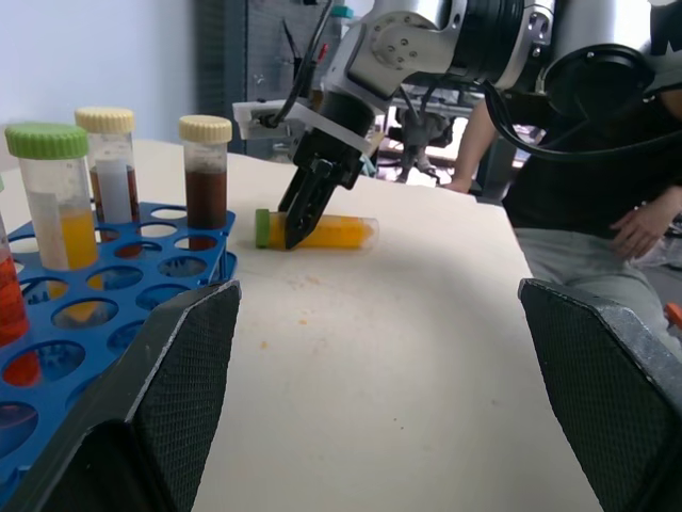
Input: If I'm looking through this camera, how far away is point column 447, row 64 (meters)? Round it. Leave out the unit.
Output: 0.30
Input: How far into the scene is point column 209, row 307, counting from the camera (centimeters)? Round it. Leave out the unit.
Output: 8
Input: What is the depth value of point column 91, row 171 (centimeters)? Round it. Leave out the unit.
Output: 28
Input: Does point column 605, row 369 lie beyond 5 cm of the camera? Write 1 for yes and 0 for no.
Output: 1
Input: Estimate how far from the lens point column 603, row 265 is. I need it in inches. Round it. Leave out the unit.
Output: 40
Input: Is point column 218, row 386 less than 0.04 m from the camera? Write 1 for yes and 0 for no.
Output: 0
